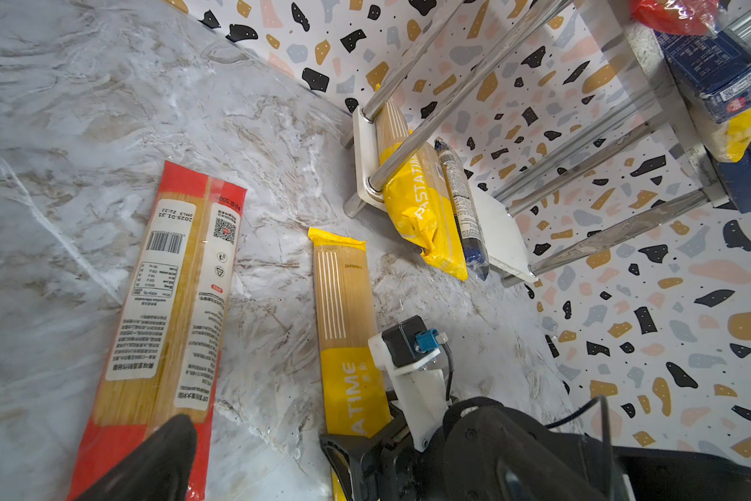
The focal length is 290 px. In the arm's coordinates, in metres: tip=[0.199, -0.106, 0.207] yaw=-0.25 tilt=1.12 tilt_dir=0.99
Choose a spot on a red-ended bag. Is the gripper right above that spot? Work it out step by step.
Red-ended bag: pixel (175, 300)
Where the gripper would land: (201, 450)
Offset right in the picture ~ -0.051 m
Offset up in the picture ~ 0.104 m
Picture right, in the arm's axes = (cos(yaw), sin(yaw)) = (cos(-0.25), sin(-0.25)) = (0.969, -0.247)
Picture up, in the arm's axes = (-sin(yaw), cos(yaw)) = (0.247, 0.969)
Move = offset right * picture right + offset up * picture up = -0.051 * (0.969, -0.247) + 0.104 * (0.247, 0.969) = (-0.024, 0.113) m
Goal = tip + move = (0.199, -0.106) + (-0.024, 0.113) = (0.175, 0.007) m
Distance to move = sqrt((-0.024)**2 + 0.113**2) = 0.116 m
Lined up (within 0.02 m)? 0.116 >= 0.02, so no
